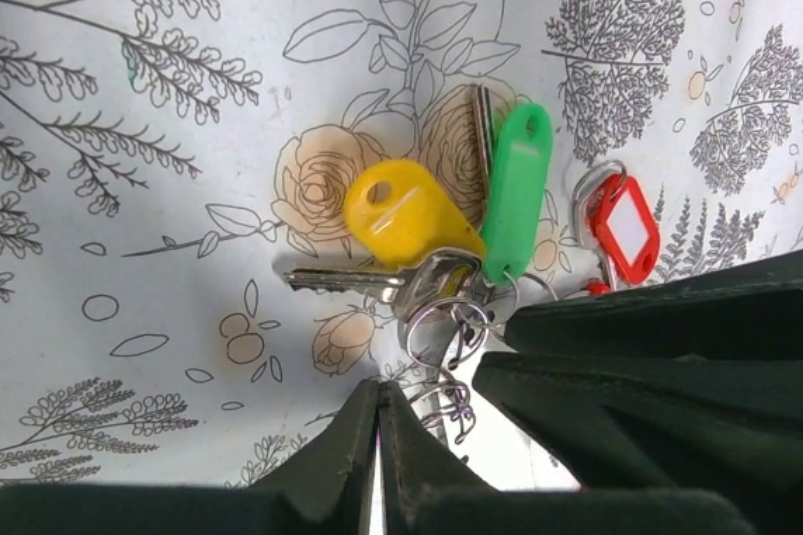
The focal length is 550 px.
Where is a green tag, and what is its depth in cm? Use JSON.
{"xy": [522, 156], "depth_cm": 14.4}
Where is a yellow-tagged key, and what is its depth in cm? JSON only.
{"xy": [400, 212], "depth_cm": 12.4}
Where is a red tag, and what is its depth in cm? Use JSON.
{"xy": [625, 229], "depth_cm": 18.3}
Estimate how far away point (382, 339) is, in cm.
14.7
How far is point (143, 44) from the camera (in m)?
0.095
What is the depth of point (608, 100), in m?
0.162
